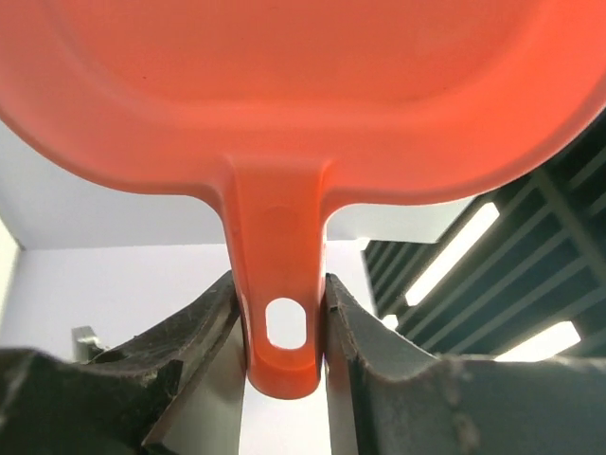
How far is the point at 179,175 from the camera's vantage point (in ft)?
0.318

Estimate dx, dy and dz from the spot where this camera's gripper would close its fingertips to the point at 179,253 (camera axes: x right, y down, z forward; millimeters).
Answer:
(-336, 54, 982)

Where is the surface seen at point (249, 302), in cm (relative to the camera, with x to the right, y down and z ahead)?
(-1.4, 2.0, 10.9)

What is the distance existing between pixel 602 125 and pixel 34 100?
2.128 m

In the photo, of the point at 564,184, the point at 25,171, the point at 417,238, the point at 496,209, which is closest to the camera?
the point at 25,171

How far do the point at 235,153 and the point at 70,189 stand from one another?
95.5cm

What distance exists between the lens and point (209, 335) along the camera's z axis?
8.8 cm

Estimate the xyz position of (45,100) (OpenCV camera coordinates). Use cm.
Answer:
(-6.0, -2.9, 9.4)

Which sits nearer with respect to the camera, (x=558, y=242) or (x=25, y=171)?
(x=25, y=171)

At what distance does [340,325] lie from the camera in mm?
93

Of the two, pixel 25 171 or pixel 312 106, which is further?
pixel 25 171

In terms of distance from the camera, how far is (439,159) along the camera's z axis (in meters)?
0.099

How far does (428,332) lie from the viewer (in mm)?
2964

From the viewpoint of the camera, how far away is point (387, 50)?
0.096 m

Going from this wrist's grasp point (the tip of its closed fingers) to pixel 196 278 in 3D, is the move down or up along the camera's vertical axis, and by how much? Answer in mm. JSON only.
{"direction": "down", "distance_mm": 117}

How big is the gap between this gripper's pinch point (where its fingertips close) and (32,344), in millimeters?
1016

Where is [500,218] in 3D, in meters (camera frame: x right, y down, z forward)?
(1.099, -0.050, 2.286)

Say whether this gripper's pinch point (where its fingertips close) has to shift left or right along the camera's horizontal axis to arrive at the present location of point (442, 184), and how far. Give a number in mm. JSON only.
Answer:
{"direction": "right", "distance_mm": 40}

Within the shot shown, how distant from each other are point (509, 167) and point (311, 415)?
946 mm

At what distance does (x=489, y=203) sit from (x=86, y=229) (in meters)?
2.101

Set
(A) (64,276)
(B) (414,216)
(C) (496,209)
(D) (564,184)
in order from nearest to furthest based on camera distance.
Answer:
(A) (64,276)
(B) (414,216)
(D) (564,184)
(C) (496,209)

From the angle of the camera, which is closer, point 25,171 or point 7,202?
point 25,171

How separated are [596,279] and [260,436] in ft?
5.411

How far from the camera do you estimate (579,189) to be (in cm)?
185.4

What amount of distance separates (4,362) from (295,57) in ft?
0.278

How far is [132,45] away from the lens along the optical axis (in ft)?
0.318

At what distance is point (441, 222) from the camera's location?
1266mm
